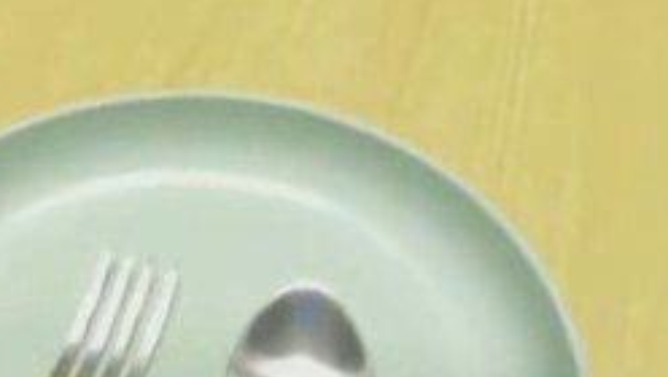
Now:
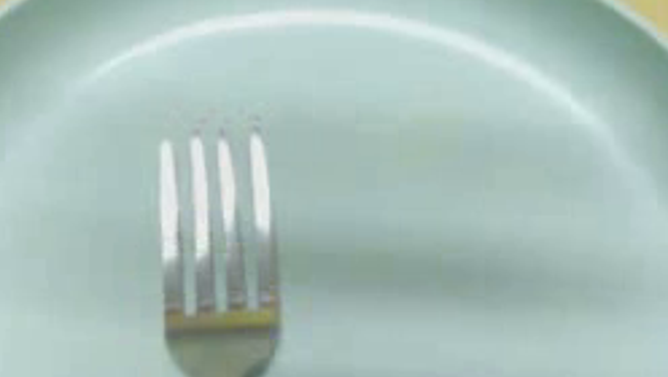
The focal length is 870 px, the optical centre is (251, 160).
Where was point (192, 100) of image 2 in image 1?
[128, 236]
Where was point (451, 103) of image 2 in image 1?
[331, 271]
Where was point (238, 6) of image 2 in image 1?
[186, 168]
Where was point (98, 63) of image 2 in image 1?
[66, 191]
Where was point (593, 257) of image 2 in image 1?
out of view
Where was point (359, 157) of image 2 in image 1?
[241, 300]
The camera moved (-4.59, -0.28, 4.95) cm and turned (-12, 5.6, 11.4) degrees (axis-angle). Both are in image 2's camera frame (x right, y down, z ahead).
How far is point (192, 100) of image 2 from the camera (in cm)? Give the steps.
Match in image 1: (128, 236)
Lens distortion: too large to triangulate
Depth by eye ~ 19.6 cm
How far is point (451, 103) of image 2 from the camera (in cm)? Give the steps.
Match in image 1: (331, 271)
Lens distortion: too large to triangulate
Depth by eye ~ 19.8 cm
